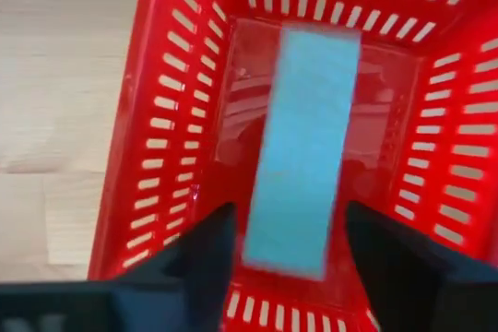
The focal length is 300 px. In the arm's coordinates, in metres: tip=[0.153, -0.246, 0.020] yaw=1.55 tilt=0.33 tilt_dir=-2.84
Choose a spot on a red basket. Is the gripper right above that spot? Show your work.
Red basket: pixel (165, 138)
Going straight down, the gripper lands at: (296, 200)
Offset right in the picture ~ -0.044 m
Offset up in the picture ~ 0.027 m
Picture right, in the arm's axes = (cos(yaw), sin(yaw)) = (cos(1.55), sin(1.55)) = (0.021, 1.000)
Picture up, in the arm's axes = (-sin(yaw), cos(yaw)) = (-1.000, 0.021)
Move = offset right * picture right + offset up * picture up = -0.044 * (0.021, 1.000) + 0.027 * (-1.000, 0.021) = (-0.028, -0.043) m
Target = tip + move = (0.153, -0.246) + (-0.028, -0.043) = (0.125, -0.289) m
Distance to move = sqrt((-0.028)**2 + (-0.043)**2) = 0.051 m
Lined up (within 0.02 m)? 0.051 >= 0.02, so no
